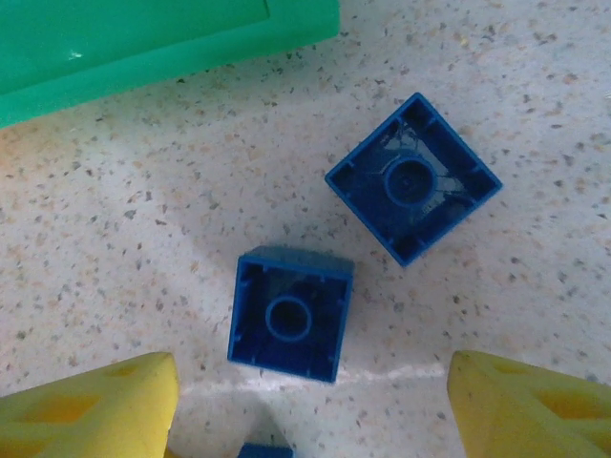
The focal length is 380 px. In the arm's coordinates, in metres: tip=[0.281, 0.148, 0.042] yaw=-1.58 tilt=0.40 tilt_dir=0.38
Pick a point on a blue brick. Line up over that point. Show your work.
Blue brick: at (412, 180)
Where the gripper would land: (320, 347)
Gap right in the image ≈ 0.027 m
Gap up in the image ≈ 0.048 m
Image right, in the arm's axes = (cos(yaw), sin(yaw)) = (cos(-1.58), sin(-1.58)) = (-0.009, -1.000)
Image up, in the arm's axes = (-sin(yaw), cos(yaw)) = (1.000, -0.009)
Move = gap right × image right + gap up × image up = 0.027 × (-0.009, -1.000) + 0.048 × (1.000, -0.009) = (0.048, -0.027) m
Goal = tip + move = (0.281, 0.148) + (0.048, -0.027) = (0.329, 0.121) m
Length of the move = √(0.048² + (-0.027)²) = 0.055 m
Lined up already (within 0.02 m)? 0.055 ≥ 0.02, so no
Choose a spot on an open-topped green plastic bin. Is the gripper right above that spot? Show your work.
Open-topped green plastic bin: at (71, 52)
Where the gripper would land: (320, 347)
Gap right in the image ≈ -0.057 m
Gap up in the image ≈ 0.079 m
Image right, in the arm's axes = (cos(yaw), sin(yaw)) = (cos(-1.58), sin(-1.58)) = (-0.009, -1.000)
Image up, in the arm's axes = (-sin(yaw), cos(yaw)) = (1.000, -0.009)
Move = gap right × image right + gap up × image up = -0.057 × (-0.009, -1.000) + 0.079 × (1.000, -0.009) = (0.080, 0.056) m
Goal = tip + move = (0.281, 0.148) + (0.080, 0.056) = (0.361, 0.204) m
Length of the move = √(0.080² + 0.056²) = 0.098 m
Lined up (within 0.02 m)? 0.098 ≥ 0.02, so no
